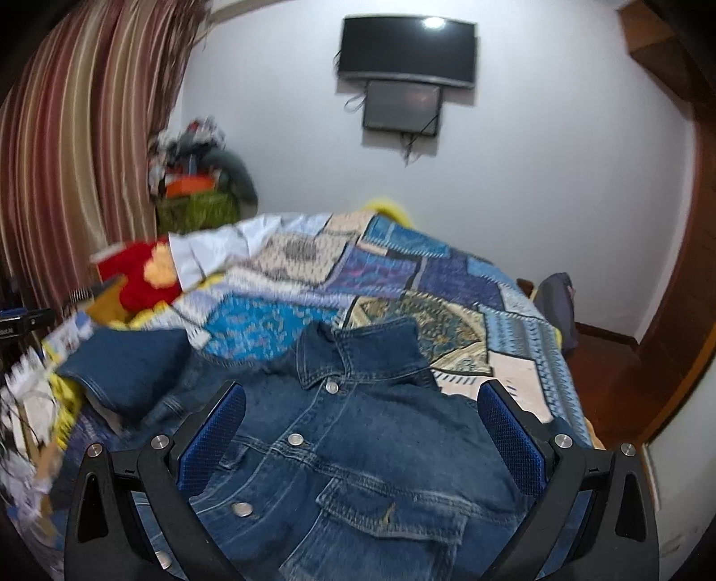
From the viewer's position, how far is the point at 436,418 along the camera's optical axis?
29.6cm

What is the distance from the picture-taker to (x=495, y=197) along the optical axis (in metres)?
1.29

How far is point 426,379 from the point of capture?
33.8 cm

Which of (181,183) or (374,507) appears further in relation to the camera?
(181,183)

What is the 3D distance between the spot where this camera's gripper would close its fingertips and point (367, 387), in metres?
0.23

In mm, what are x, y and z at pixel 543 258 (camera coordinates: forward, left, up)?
(1353, -1074, 250)

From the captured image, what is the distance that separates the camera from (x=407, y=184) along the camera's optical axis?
140.5 centimetres

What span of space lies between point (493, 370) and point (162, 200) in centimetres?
184.0

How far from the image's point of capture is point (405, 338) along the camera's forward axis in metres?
0.36

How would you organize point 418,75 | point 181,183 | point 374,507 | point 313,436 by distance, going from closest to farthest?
point 374,507, point 313,436, point 418,75, point 181,183

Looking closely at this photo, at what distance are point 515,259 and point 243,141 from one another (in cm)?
187.1

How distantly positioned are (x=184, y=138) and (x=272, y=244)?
1342 mm

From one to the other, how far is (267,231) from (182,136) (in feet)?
4.20

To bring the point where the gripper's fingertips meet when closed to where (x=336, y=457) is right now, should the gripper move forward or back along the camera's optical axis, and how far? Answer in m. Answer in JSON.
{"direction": "forward", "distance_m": 0.117}

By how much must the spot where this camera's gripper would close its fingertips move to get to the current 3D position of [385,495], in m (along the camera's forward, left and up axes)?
(0.076, -0.021, -0.141)

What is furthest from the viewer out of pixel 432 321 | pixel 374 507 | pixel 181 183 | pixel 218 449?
pixel 181 183

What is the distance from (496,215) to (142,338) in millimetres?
1577

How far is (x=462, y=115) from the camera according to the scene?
112.5 centimetres

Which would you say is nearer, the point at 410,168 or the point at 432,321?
the point at 432,321

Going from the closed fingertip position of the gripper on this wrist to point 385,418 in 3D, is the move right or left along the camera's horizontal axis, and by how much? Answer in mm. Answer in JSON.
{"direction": "right", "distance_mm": 27}

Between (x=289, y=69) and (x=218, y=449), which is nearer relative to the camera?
(x=218, y=449)

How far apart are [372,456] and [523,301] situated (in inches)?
20.35

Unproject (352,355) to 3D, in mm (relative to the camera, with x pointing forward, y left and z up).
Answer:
(376, 12, -75)

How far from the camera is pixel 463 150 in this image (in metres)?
1.22

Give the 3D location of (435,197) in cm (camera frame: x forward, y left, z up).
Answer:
(139.7, -41.0, 56.9)

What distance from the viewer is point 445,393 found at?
344 millimetres

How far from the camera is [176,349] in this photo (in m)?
0.35
